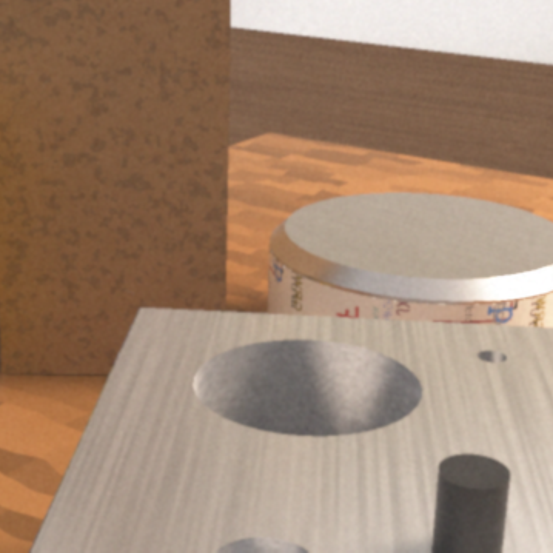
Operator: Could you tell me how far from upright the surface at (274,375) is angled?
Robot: 0°
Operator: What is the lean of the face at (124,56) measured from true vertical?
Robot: 0°
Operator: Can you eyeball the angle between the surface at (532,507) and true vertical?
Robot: 90°
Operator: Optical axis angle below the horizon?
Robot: 20°
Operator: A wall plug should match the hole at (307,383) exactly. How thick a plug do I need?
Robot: 4 centimeters
